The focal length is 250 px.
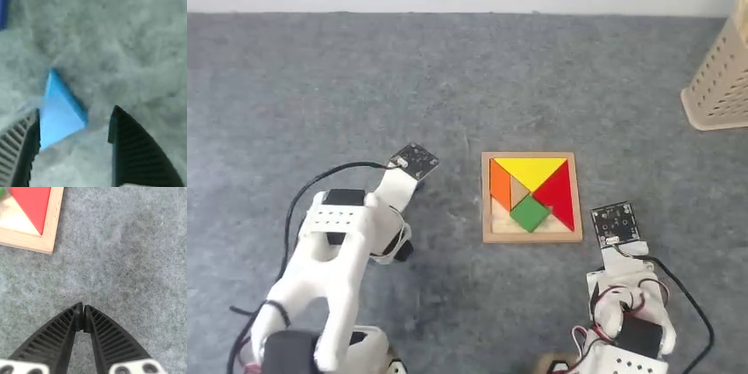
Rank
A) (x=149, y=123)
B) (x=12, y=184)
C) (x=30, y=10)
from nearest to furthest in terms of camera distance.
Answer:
(x=12, y=184)
(x=30, y=10)
(x=149, y=123)

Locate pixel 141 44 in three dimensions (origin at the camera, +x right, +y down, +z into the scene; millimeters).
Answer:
(22, -23, 121)

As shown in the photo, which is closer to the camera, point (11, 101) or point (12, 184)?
point (12, 184)

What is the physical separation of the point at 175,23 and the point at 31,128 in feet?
0.260

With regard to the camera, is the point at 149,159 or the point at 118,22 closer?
the point at 149,159

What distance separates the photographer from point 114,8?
114 mm

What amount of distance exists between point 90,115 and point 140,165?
4.7cm

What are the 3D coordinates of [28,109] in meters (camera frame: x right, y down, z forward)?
(-0.034, 0.009, 0.130)

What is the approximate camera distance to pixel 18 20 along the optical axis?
11.3 cm

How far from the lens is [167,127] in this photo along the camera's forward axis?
0.139 metres

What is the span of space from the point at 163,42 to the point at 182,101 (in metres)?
0.032

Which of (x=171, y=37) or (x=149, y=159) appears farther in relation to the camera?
(x=171, y=37)

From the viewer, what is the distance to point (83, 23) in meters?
0.115

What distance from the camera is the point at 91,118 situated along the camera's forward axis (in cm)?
13.4

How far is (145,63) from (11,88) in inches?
2.65

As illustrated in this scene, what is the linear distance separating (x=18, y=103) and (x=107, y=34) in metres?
0.057

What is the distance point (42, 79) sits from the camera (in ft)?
0.408

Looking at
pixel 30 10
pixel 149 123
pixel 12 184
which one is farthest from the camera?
pixel 149 123

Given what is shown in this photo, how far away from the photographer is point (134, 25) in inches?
4.62

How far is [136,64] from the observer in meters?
0.124

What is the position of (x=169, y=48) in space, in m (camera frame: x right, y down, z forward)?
(0.035, -0.021, 0.122)

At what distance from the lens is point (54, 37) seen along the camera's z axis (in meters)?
0.117

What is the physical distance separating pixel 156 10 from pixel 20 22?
0.201 ft
